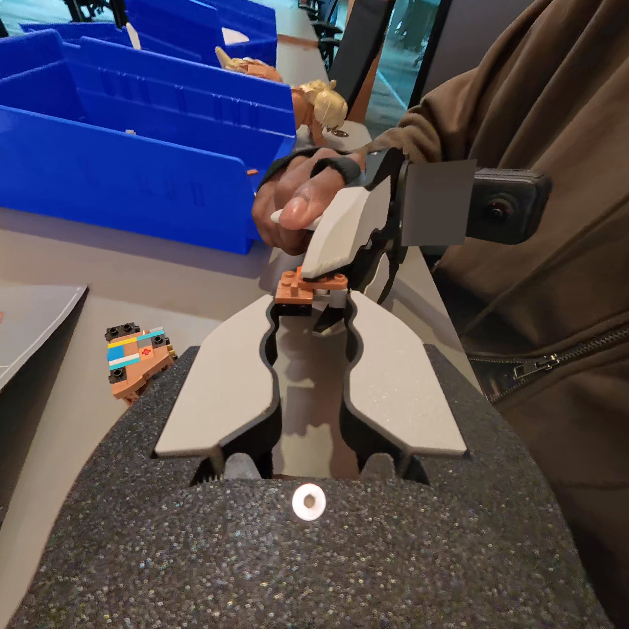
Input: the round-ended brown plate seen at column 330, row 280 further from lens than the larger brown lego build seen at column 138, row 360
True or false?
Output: False.
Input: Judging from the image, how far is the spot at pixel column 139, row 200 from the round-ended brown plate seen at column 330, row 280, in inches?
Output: 8.6 in.
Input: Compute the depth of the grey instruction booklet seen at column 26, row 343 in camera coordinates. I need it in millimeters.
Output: 174 mm.
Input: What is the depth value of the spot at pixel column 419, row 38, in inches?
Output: 140.2 in.
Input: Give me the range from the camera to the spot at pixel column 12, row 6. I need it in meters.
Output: 2.943 m.
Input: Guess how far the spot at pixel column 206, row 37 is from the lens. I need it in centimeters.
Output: 59.5 cm.
